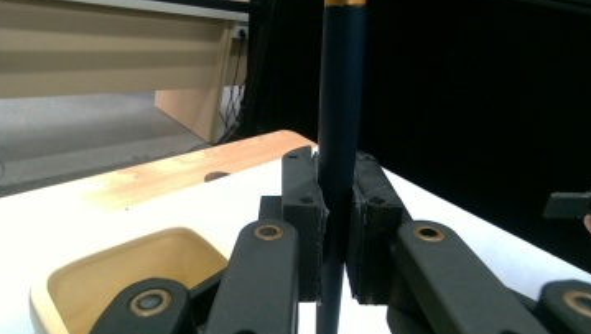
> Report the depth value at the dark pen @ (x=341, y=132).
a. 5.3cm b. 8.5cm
b.
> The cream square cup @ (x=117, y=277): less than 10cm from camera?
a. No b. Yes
a.
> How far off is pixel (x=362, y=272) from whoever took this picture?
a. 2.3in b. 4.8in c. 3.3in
c.
